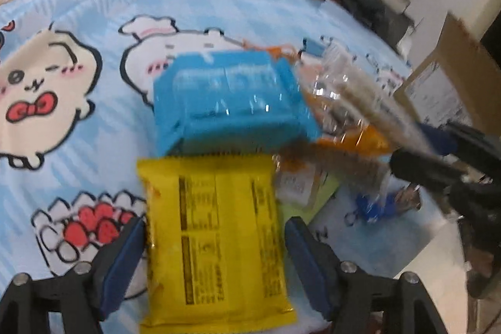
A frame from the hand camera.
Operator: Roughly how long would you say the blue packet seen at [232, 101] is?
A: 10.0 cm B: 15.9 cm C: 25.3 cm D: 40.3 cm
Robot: A
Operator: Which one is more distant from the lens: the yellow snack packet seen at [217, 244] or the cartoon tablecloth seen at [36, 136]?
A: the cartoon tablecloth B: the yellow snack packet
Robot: A
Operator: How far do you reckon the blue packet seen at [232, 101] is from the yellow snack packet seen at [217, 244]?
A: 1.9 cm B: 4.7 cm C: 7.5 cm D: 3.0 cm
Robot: C
